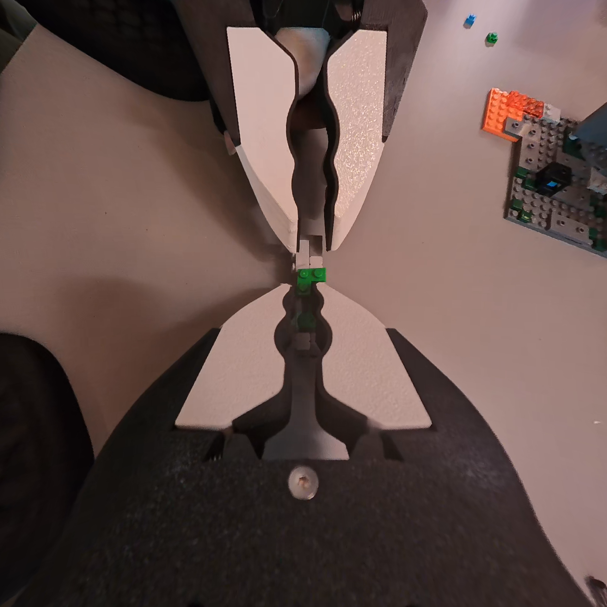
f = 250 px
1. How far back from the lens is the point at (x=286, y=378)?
7.6 centimetres.
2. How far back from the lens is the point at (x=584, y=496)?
15.9 centimetres.
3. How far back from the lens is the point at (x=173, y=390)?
7.2 centimetres.
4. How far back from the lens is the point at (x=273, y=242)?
17.5 centimetres.
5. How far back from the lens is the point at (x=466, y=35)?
25.0 centimetres.
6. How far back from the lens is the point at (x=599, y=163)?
21.5 centimetres.
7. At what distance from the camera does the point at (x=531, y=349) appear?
17.9 centimetres.
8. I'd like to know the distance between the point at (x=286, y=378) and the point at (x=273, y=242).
11.9 centimetres.
